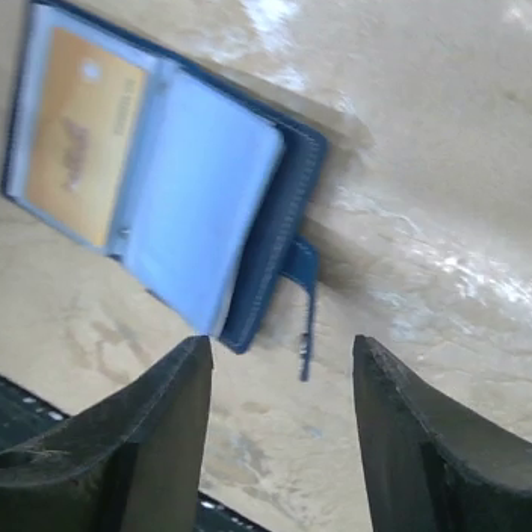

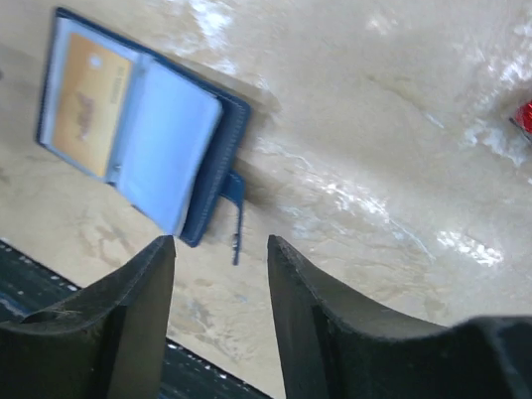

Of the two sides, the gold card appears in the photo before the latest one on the left.
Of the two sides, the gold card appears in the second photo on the left.
